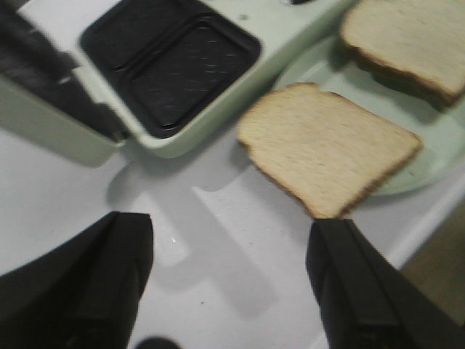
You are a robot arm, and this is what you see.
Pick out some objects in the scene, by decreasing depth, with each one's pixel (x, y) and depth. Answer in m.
- light green plate: [325, 64]; 0.377 m
- sandwich maker: [164, 75]; 0.375 m
- bread slice: [421, 43]; 0.310 m
- bread slice: [329, 151]; 0.306 m

